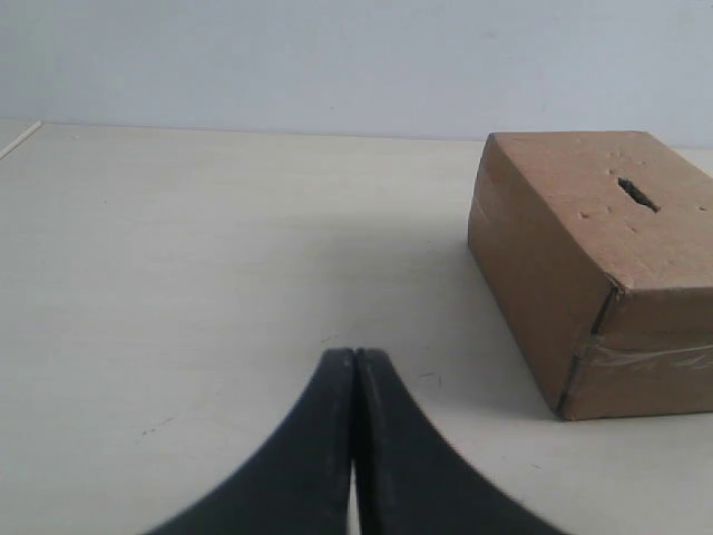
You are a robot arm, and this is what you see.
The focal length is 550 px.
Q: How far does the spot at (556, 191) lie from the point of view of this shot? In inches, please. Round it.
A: About 14 inches.
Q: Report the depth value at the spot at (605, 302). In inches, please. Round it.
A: 11 inches, roughly.
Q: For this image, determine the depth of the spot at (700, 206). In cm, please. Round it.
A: It's 34 centimetres away.
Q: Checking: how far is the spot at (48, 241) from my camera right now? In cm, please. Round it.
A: 46 centimetres from the camera.
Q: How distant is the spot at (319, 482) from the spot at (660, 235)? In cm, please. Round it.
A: ~30 centimetres
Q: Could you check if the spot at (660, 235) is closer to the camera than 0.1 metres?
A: No
